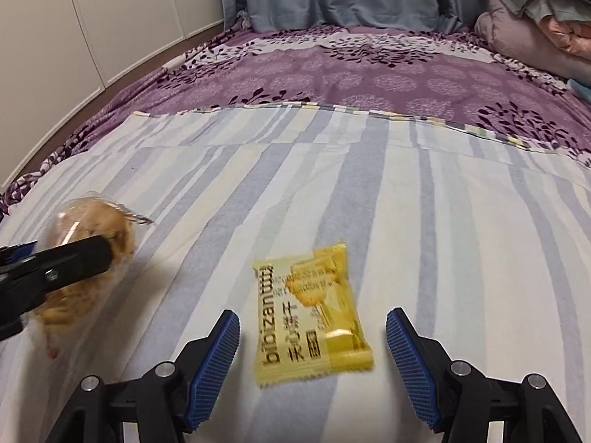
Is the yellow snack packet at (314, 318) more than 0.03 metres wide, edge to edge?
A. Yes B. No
A.
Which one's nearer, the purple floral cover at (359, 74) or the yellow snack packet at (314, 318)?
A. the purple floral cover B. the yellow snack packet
B.
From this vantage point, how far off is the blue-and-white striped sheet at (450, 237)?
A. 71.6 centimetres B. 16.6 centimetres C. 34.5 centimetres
B.
